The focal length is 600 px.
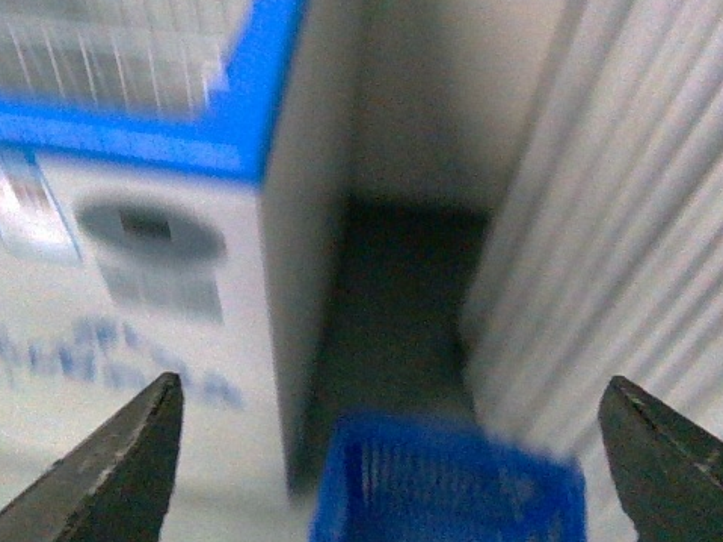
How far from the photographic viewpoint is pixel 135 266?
0.423 m

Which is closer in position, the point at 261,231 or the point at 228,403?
the point at 261,231

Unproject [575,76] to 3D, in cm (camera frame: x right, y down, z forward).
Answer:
(23.3, -21.2, 65.7)

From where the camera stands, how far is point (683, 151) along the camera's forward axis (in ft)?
1.644

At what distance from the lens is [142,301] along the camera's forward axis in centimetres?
45.7

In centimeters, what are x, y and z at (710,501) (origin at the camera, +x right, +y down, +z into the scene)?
(4.3, 2.9, 7.6)

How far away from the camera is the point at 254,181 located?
1.157ft

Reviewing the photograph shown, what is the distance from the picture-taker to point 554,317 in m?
0.727

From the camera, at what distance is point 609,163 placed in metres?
0.608

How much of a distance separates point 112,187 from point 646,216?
453 millimetres

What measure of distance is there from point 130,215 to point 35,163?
0.063 m

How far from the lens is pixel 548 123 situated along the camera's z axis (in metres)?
0.715

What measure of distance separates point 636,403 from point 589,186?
0.597 m

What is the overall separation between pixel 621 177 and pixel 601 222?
0.177ft

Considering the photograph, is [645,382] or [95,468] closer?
[95,468]

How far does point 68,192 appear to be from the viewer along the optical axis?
37.2 centimetres

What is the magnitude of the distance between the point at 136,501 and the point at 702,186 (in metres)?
0.512

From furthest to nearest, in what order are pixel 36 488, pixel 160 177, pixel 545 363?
pixel 545 363 → pixel 160 177 → pixel 36 488

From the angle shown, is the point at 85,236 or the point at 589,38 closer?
the point at 85,236

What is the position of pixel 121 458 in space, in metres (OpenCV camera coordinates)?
(-0.031, 0.024, 0.075)

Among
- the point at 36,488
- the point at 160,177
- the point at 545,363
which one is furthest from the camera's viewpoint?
the point at 545,363

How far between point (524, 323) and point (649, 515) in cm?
73.7

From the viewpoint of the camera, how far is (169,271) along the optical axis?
1.390ft
